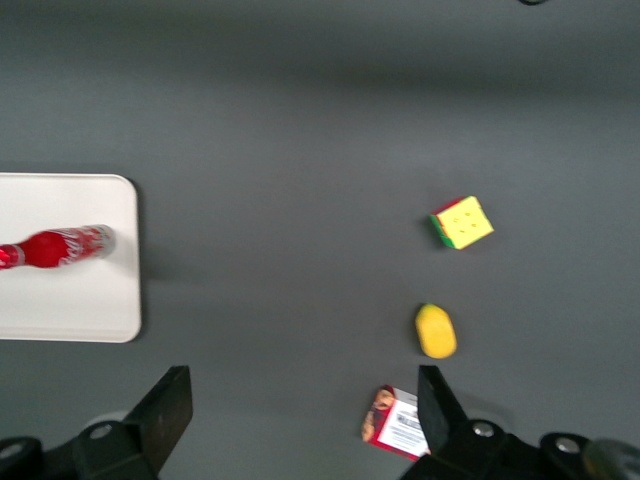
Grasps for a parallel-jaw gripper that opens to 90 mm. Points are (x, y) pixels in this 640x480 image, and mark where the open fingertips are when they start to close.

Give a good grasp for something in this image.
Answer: [[457, 191], [458, 251]]

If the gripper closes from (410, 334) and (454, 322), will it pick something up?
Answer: Yes

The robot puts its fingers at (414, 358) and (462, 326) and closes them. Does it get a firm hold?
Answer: Yes

